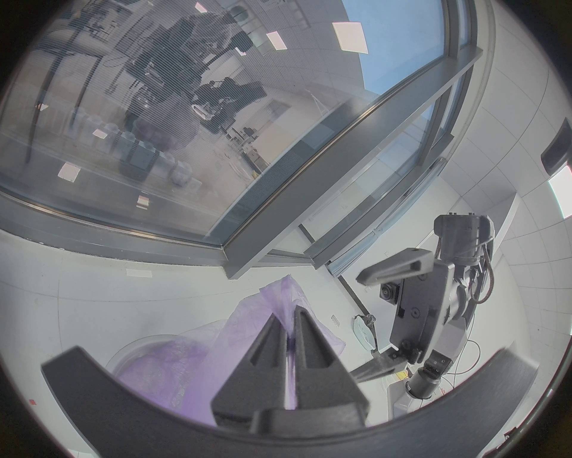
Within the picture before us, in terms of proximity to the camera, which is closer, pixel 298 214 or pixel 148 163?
pixel 148 163

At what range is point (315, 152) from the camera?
0.624m

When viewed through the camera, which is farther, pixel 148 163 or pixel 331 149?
pixel 331 149

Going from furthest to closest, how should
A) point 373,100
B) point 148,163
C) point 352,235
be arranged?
point 352,235 > point 373,100 > point 148,163

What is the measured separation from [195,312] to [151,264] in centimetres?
23.3

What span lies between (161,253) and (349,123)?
0.913 m

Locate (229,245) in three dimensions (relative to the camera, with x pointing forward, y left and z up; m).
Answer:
(0.713, 0.264, -0.076)

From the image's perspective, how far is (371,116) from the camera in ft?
1.733

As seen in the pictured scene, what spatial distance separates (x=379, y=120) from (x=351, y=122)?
12.2 cm

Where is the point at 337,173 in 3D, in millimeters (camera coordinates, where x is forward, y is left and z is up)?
(560, -200, 213)

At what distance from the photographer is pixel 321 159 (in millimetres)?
605

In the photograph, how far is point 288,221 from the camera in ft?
2.018

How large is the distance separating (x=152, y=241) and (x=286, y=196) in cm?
54.3

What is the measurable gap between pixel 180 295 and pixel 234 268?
26.7 centimetres

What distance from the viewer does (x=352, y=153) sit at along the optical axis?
54.7 cm

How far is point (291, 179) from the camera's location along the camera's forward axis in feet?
2.119

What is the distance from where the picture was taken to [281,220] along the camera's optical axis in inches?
24.69

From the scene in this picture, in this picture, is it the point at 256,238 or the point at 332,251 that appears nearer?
the point at 256,238

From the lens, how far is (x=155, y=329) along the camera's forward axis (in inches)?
12.25

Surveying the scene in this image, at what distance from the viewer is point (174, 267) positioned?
20.11 inches

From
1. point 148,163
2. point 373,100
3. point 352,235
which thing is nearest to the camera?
point 148,163

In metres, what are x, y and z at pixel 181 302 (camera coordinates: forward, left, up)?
(0.456, 0.366, -0.259)

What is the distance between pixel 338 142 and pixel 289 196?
311 millimetres
